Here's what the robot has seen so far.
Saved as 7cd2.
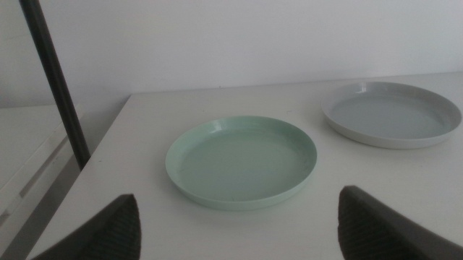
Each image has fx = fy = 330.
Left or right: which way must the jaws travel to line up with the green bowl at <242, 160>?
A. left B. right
B
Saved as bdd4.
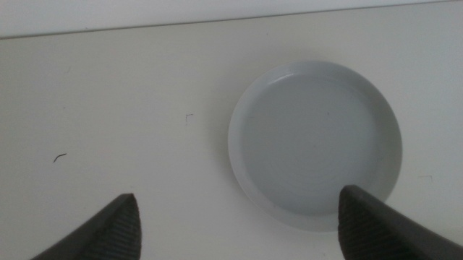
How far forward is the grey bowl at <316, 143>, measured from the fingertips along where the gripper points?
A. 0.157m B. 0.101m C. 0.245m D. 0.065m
C
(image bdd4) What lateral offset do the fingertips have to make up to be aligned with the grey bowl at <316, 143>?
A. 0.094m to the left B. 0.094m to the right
B
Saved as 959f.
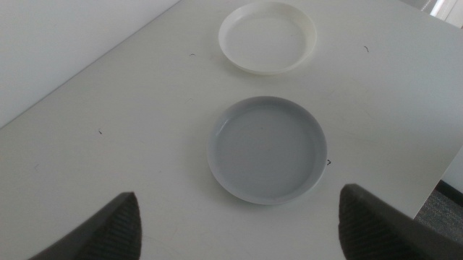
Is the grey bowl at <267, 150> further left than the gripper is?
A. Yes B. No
B
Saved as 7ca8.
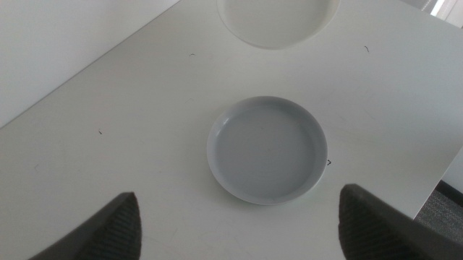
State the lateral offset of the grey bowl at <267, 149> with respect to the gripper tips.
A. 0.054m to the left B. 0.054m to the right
B
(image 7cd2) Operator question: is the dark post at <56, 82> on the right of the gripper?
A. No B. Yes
A
